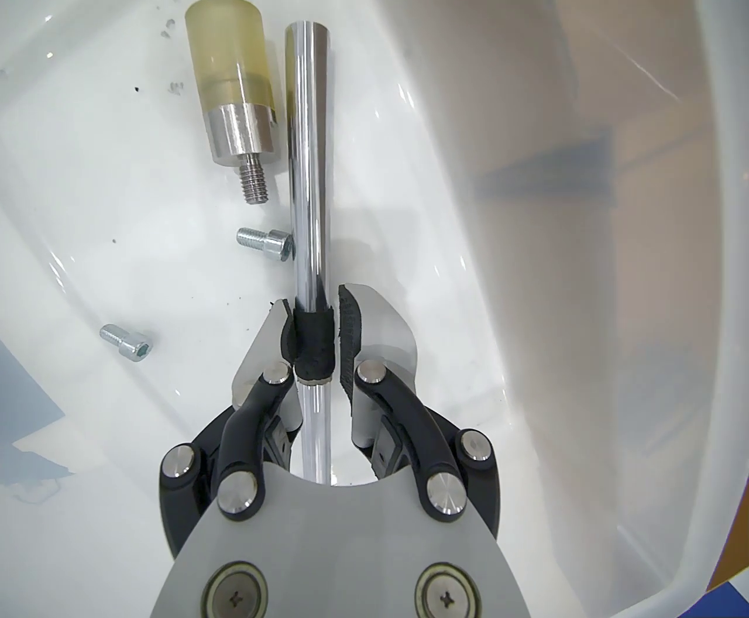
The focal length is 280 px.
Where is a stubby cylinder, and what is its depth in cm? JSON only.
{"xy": [233, 88], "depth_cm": 8.8}
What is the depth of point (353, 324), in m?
0.11
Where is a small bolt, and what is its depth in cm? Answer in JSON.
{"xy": [266, 240], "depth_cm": 11.9}
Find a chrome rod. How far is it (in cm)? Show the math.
Pixel: (308, 174)
Edge pixels: (293, 252), (329, 251)
Apparent size = sqrt((329 - 293)^2 + (252 - 251)^2) = 36 px
True size ≈ 1.4 cm
Distance = focal length * true size / apparent size = 280 * 1.4 / 36 = 10.9 cm
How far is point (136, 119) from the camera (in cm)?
10.5
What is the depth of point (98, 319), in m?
0.13
